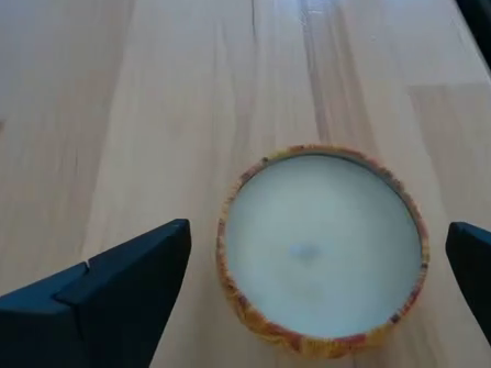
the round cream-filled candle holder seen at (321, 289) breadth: 59 mm
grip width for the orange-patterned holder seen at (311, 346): 59 mm
